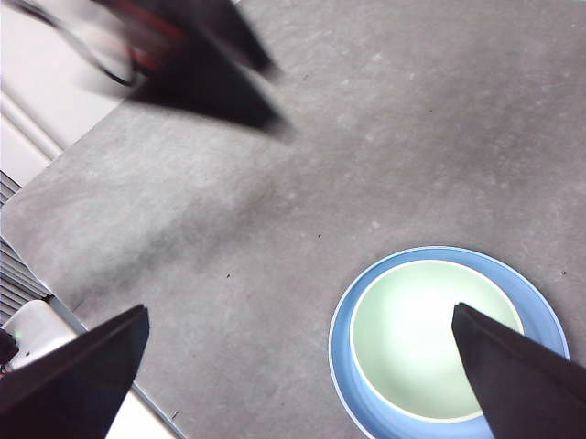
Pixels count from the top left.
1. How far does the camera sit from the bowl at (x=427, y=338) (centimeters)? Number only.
39.6
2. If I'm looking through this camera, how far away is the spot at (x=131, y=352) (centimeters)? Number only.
11.2
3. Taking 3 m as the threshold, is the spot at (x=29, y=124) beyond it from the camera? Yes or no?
No.
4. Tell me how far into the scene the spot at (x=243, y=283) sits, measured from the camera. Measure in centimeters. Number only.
49.2
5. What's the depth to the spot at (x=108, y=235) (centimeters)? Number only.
60.5
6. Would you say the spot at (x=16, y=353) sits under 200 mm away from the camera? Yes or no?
No.
